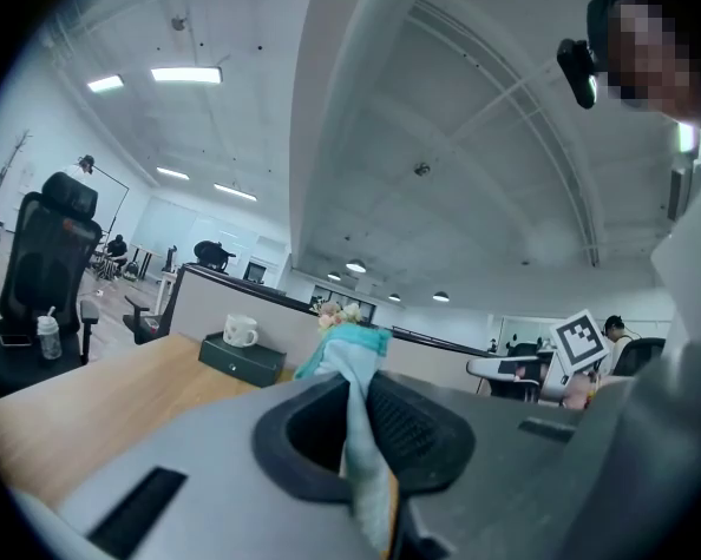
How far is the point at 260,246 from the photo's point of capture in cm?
497.2

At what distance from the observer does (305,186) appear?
1.83m

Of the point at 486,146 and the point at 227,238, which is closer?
the point at 486,146

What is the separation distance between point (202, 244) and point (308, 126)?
1099 mm

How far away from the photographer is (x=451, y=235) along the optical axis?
3.62 meters

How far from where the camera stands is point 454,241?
3746 mm

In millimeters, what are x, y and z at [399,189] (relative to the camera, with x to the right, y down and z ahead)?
(915, -1724, 3070)

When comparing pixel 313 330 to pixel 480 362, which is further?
pixel 313 330

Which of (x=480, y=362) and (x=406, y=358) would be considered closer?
(x=480, y=362)

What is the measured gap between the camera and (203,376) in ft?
1.15

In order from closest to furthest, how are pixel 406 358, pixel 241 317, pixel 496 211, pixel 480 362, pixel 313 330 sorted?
pixel 480 362, pixel 241 317, pixel 313 330, pixel 406 358, pixel 496 211

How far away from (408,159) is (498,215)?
76.78 inches

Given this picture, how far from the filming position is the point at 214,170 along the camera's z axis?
3644 mm

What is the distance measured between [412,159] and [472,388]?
9.919 ft

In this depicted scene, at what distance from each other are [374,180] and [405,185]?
0.58m

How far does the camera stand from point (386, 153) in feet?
8.07

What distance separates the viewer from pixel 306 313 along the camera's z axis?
0.66 m

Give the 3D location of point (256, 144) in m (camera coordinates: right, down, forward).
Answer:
(-1.906, -2.748, 2.850)

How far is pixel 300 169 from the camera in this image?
60.96 inches

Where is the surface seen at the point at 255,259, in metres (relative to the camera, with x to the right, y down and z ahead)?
(-2.827, -0.604, 4.923)

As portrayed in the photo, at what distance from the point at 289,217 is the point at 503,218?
3.86m

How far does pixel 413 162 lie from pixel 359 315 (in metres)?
2.88

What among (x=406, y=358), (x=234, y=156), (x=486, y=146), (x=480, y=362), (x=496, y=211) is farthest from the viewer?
(x=234, y=156)
